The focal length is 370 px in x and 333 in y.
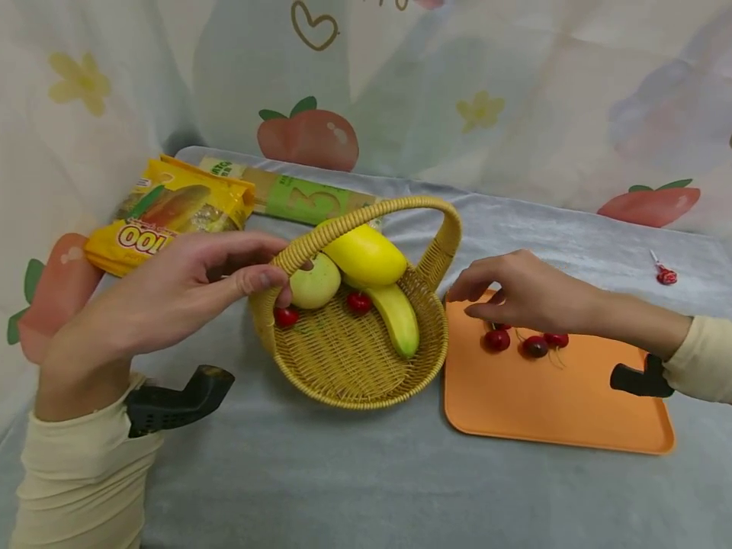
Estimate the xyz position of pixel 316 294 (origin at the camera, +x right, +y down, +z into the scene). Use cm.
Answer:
(-5.5, 2.6, 42.0)

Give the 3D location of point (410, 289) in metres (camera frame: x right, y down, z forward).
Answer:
(0.057, 0.021, 0.471)

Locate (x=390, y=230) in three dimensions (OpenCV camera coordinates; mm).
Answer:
(39, -76, 570)

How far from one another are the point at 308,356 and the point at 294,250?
23.0 cm

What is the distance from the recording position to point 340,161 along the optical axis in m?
0.619

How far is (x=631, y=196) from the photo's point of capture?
2.027ft

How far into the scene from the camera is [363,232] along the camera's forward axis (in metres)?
0.424

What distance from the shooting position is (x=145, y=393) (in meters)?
0.259

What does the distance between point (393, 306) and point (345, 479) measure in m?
0.209

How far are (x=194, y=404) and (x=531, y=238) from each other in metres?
0.553

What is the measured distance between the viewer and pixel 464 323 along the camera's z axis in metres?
0.506

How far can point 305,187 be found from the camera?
1.841 ft

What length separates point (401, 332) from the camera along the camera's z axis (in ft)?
1.441

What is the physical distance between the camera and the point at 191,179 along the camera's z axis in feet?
1.531

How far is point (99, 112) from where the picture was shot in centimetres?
44.8

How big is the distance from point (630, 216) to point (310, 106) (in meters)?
0.601

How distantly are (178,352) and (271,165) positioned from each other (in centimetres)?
35.5

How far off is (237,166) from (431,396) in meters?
0.454
